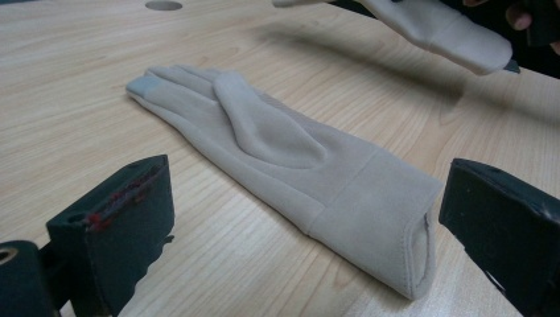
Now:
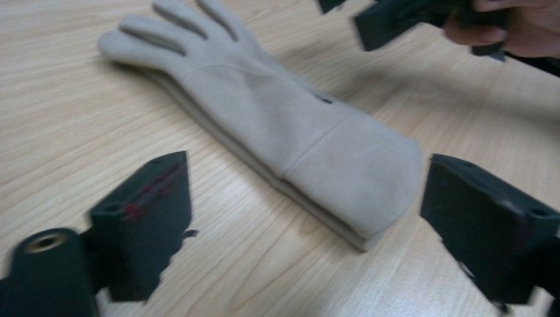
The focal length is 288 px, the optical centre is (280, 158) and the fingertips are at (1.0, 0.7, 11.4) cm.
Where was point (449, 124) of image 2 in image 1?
[475, 146]
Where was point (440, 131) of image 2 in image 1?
[467, 153]
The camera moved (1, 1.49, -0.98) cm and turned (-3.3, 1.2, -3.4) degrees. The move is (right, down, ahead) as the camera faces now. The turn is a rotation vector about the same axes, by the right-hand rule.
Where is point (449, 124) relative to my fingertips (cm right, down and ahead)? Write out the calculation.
In image 1: (475, 146)
Lens distortion: small
With the camera's turn undone = (475, 146) rotated by (3.3, -1.2, 3.4) degrees = (468, 141)
Parallax in x = 468 - 449 = 19 px
Pixels from centre = 468 - 280 = 188 px
Depth = (focal length * move right - pixels from centre * move ahead) / parallax = (288 * 1 - 188 * (-0.98)) / 19 = (288 - (-184.24)) / 19 = 472.24 / 19 = 24.9 cm
Right of the camera: about 14.8 cm
Down from the camera: about -3.0 cm
Offset = (right, down, depth) - fingertips = (14.8, -3.0, 24.9) - (1.0, 0.7, 11.4) = (13.8, -3.7, 13.5) cm
If I closed now, would that point be between the fingertips? no
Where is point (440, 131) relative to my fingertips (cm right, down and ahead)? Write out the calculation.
In image 1: (467, 153)
Lens distortion: small
With the camera's turn undone = (467, 153) rotated by (3.3, -1.2, 3.4) degrees = (459, 147)
Parallax in x = 459 - 440 = 19 px
Pixels from centre = 459 - 280 = 179 px
Depth = (focal length * move right - pixels from centre * move ahead) / parallax = (288 * 1 - 179 * (-0.98)) / 19 = (288 - (-175.42)) / 19 = 463.42 / 19 = 24.4 cm
Right of the camera = (x - centre x) * depth / focal length = (440 - 280) * 24.4 / 288 = 13.6 cm
Down from the camera = (y - centre y) * depth / focal length = (131 - 158) * 24.4 / 288 = -2.3 cm
Offset = (right, down, depth) - fingertips = (13.6, -2.3, 24.4) - (1.0, 0.7, 11.4) = (12.6, -3.0, 13.0) cm
If I closed now, would that point be between the fingertips? no
